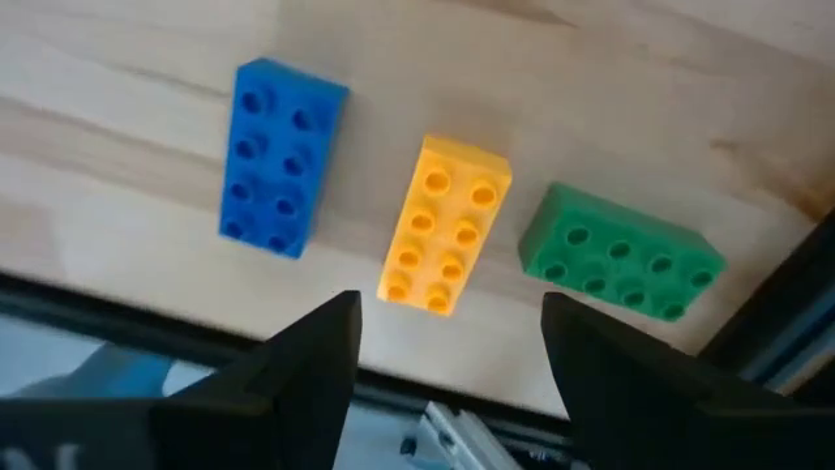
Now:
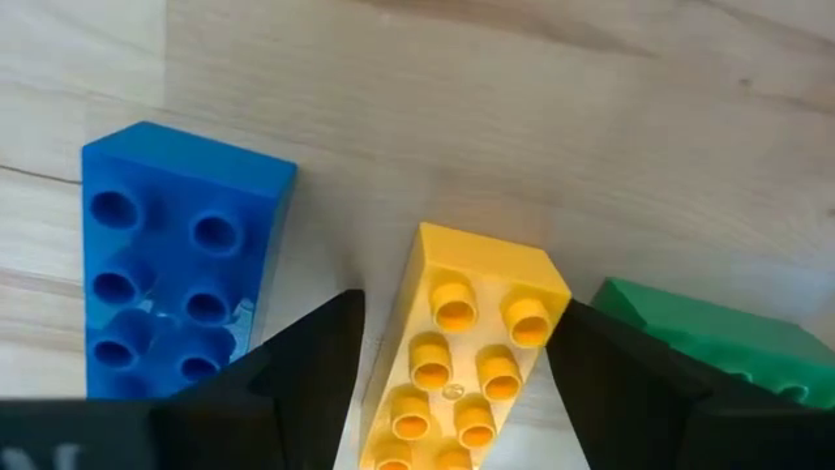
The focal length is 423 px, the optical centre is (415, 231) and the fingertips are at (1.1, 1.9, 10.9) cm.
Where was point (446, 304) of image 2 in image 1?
[430, 175]
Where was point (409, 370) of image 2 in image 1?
[405, 222]
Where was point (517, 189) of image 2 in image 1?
[489, 114]
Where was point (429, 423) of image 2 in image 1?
[419, 259]
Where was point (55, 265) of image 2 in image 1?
[206, 147]
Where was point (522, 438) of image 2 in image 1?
[478, 300]
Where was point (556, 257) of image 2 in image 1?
[514, 163]
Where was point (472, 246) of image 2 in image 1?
[457, 148]
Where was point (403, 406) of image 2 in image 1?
[404, 245]
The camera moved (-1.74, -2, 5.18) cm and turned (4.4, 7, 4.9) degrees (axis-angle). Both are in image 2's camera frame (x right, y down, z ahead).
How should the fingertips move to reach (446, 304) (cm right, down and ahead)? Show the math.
Match in image 1: (430, 175)
Lens distortion: small
Corrected for the turn = (430, 175) rotated by (-4.4, -7, -4.9) degrees = (375, 209)
Shift in y = 209 - 304 = -95 px
Pixels from centre = 209 - 231 = -22 px
Depth = (focal length * move down - pixels from centre * move ahead) / shift = (423 * (-2) - (-22) * 5.18) / (-95) = (-846 - (-113.96)) / (-95) = -732.04 / (-95) = 7.7 cm
Right of the camera = (x - centre x) * depth / focal length = (446 - 415) * 7.7 / 423 = 0.6 cm
Down from the camera = (y - centre y) * depth / focal length = (304 - 231) * 7.7 / 423 = 1.3 cm
From the fingertips = (right, down, depth) - fingertips = (0.6, 1.3, 7.7) - (1.1, 1.9, 10.9) = (-0.5, -0.6, -3.2) cm
Is that point where the fingertips would close? maybe
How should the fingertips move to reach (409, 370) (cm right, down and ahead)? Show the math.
Match in image 1: (405, 222)
Lens distortion: small
Corrected for the turn = (405, 222) rotated by (-4.4, -7, -4.9) degrees = (354, 258)
Shift in y = 258 - 370 = -112 px
Pixels from centre = 258 - 231 = 27 px
Depth = (focal length * move down - pixels from centre * move ahead) / shift = (423 * (-2) - 27 * 5.18) / (-112) = (-846 - 139.86) / (-112) = -985.86 / (-112) = 8.8 cm
Right of the camera = (x - centre x) * depth / focal length = (409 - 415) * 8.8 / 423 = -0.1 cm
Down from the camera = (y - centre y) * depth / focal length = (370 - 231) * 8.8 / 423 = 2.9 cm
From the fingertips = (right, down, depth) - fingertips = (-0.1, 2.9, 8.8) - (1.1, 1.9, 10.9) = (-1.2, 1.0, -2.1) cm
Is that point where the fingertips would close? yes
